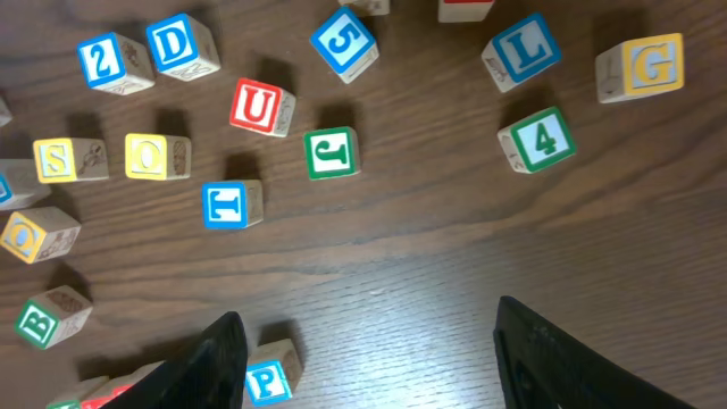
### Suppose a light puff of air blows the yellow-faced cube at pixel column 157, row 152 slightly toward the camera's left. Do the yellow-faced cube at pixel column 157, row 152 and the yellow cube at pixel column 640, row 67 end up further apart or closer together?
further apart

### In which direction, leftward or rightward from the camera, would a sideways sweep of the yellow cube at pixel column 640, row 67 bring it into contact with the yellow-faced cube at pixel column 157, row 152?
leftward

